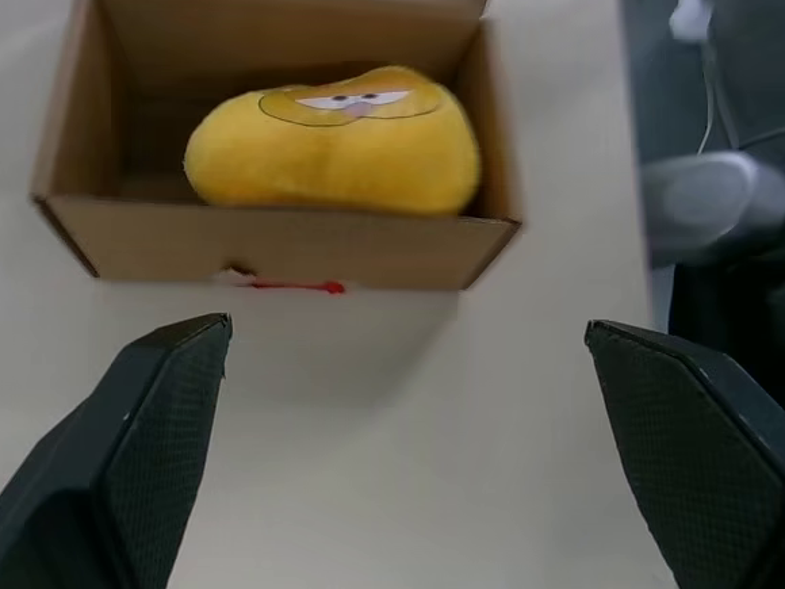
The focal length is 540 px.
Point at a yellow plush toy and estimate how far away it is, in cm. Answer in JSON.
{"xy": [380, 140], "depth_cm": 19.1}
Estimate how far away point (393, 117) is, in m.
0.195
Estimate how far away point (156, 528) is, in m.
0.068
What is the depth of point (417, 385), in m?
0.220
